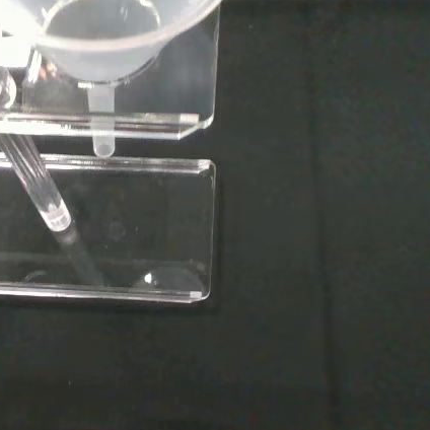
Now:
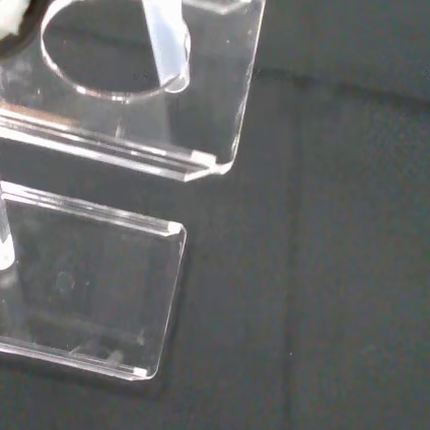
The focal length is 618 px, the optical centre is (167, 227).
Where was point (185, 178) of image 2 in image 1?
[178, 137]
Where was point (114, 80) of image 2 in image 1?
hidden
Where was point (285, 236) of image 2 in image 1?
[307, 151]
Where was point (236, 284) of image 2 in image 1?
[268, 203]
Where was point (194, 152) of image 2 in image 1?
[181, 115]
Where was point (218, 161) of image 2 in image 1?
[200, 118]
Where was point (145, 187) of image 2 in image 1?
hidden
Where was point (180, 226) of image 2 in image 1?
[208, 162]
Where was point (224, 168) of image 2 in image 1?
[206, 123]
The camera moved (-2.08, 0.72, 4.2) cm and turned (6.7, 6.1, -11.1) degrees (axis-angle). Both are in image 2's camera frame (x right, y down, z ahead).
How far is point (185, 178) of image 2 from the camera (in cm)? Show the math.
Match in image 1: (178, 137)
Lens distortion: small
Without the rotation = (178, 137) rotated by (-6.7, -6.1, 11.1) degrees = (123, 207)
Disparity in x = 123 - 185 = -62 px
Pixels from centre = 123 - 167 = -44 px
Depth = (focal length * move right - pixels from centre * move ahead) / disparity = (618 * (-2.08) - (-44) * 4.2) / (-62) = (-1285.44 - (-184.8)) / (-62) = -1100.64 / (-62) = 17.8 cm
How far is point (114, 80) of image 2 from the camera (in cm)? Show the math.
Match in image 1: hidden, so can't triangulate
Depth by eye ~ 42.8 cm
